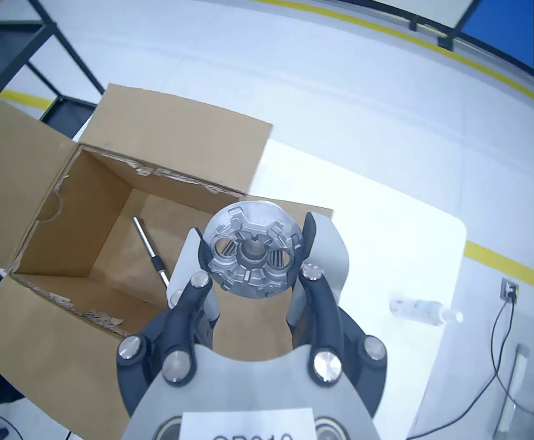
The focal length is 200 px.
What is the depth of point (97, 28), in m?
1.576
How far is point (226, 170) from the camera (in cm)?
29.2
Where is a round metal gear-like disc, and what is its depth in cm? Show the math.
Location: (255, 242)
Edges: (246, 201), (262, 297)
Apparent span = sqrt((262 - 246)**2 + (297 - 201)**2) = 97 px
Actual span ~ 5.5 cm
Depth = focal length * actual span / apparent span = 200 * 5.5 / 97 = 11.3 cm
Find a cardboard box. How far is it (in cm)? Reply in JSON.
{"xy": [164, 159], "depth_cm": 30.0}
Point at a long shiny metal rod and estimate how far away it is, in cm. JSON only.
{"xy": [158, 265], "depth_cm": 40.1}
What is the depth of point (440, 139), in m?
1.206
